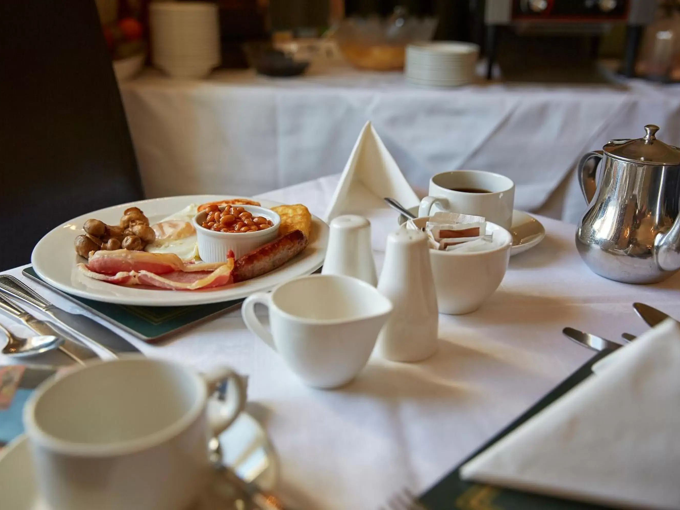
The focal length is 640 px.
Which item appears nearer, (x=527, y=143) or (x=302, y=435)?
(x=302, y=435)

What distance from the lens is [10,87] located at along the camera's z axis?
1162 millimetres

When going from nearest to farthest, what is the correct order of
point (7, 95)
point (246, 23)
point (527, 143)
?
point (7, 95) < point (527, 143) < point (246, 23)

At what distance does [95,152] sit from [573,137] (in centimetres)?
113

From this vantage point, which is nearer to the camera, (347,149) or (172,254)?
(172,254)

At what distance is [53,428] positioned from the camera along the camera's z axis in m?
0.42

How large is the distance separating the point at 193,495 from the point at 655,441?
324 mm

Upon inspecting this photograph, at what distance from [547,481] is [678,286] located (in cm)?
46

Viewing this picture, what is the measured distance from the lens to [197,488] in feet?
1.37

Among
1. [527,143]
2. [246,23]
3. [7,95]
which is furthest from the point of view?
[246,23]

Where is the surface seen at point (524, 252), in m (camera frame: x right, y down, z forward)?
(0.26, 0.00, 0.90)

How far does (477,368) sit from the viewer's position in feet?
2.02

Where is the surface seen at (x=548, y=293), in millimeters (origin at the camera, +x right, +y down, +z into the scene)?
(252, 47, 775)

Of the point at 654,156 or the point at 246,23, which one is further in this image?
the point at 246,23

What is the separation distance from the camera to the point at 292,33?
2.00 metres

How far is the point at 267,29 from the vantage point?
2.11 metres

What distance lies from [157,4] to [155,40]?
0.10 m

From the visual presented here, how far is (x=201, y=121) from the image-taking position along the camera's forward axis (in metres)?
1.69

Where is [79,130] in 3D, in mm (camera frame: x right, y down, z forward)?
(-530, -254, 1285)

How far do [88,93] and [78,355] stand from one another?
86cm

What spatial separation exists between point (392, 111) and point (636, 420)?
1260 millimetres

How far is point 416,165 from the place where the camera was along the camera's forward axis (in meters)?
1.68

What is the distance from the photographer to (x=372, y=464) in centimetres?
49
